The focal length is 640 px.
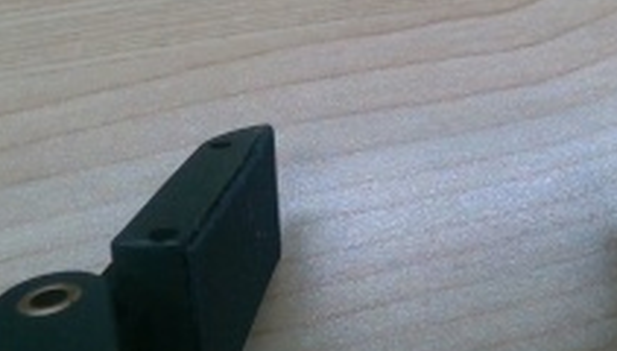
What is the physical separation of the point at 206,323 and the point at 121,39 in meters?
0.083

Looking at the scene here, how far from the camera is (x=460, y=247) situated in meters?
0.107

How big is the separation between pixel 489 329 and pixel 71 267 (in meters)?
0.071

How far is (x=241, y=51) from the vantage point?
13.2 centimetres

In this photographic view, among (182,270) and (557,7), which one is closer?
(182,270)

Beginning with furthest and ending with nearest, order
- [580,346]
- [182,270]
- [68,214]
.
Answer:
[68,214] → [580,346] → [182,270]

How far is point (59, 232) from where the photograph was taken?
119 mm

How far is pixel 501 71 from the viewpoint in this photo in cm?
12.1

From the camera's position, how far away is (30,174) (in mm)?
125

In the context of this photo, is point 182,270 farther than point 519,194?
No

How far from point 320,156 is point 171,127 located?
1.16 inches

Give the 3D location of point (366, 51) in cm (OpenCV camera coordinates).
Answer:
(1.2, -2.5, 12.8)

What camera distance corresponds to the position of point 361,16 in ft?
0.432

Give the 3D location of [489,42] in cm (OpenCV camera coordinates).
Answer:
(3.7, -2.7, 12.5)

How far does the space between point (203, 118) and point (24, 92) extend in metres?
0.037

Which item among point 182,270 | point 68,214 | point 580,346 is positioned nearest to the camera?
point 182,270

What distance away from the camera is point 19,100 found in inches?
5.22

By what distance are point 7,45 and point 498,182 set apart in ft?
0.338

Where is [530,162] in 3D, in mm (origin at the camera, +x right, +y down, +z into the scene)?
(41, -2, 112)

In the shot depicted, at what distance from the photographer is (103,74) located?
0.133 metres

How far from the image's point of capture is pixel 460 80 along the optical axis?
0.122 m

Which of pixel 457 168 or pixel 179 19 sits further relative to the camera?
pixel 179 19
